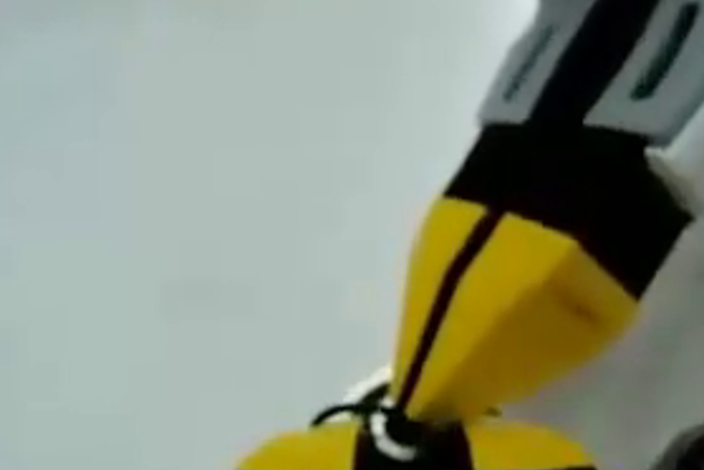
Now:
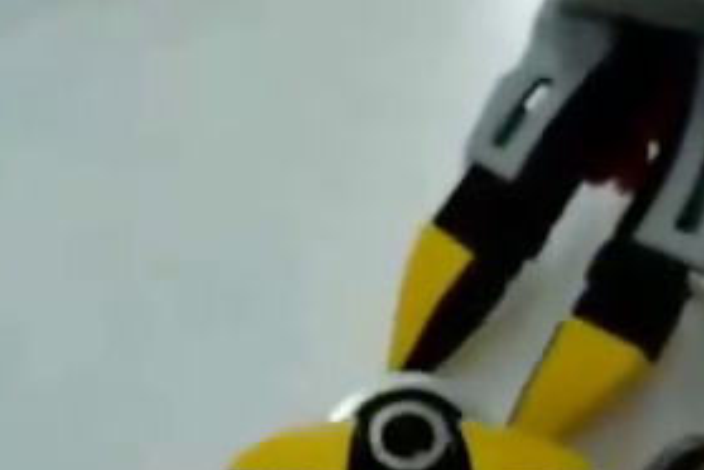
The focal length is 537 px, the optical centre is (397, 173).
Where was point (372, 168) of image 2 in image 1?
[385, 157]
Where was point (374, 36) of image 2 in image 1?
[388, 28]
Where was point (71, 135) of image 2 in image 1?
[91, 139]
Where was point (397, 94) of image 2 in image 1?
[411, 84]
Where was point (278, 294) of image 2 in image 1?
[292, 285]
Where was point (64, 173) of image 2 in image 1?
[84, 176]
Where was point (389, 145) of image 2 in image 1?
[403, 134]
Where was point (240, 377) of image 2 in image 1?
[253, 368]
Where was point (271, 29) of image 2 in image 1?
[286, 26]
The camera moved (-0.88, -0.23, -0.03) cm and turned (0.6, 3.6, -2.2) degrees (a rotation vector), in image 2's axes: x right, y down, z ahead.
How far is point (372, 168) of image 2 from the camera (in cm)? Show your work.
In image 1: (385, 157)
Lens distortion: small
Corrected for the turn = (385, 157) rotated by (-0.6, -3.6, 2.2) degrees = (352, 161)
Shift in x = 352 − 372 = -20 px
Pixels from centre = 352 − 397 = -45 px
Depth = (focal length × move right − pixels from centre × move ahead) ÷ shift = (537 × (-0.88) − (-45) × (-0.03)) ÷ (-20) = (-472.56 − 1.35) ÷ (-20) = -473.91 ÷ (-20) = 23.7 cm
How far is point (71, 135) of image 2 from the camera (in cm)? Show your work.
In image 1: (91, 139)
Lens distortion: too large to triangulate
Estimated depth ≈ 26.6 cm
